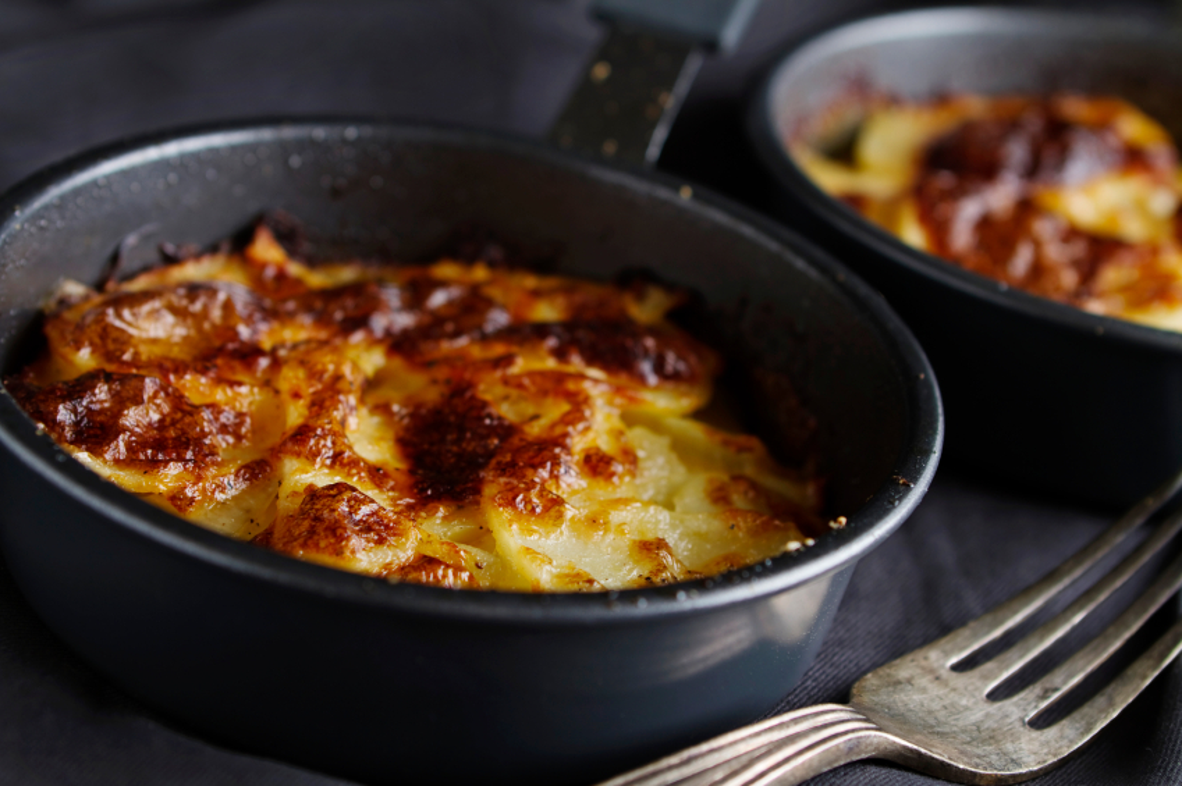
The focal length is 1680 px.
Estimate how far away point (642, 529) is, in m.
0.246
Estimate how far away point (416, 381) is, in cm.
27.2
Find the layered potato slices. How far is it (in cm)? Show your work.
Position in the image: (412, 422)
Edge pixels: (6, 383), (813, 488)
Size in pixels = √((813 - 6)² + (488 - 383)²) = 814 px
Real size ≈ 12.5 cm
Depth = focal length · real size / size in pixels = 1680 · 12.5 / 814 = 25.8 cm
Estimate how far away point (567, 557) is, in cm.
23.6
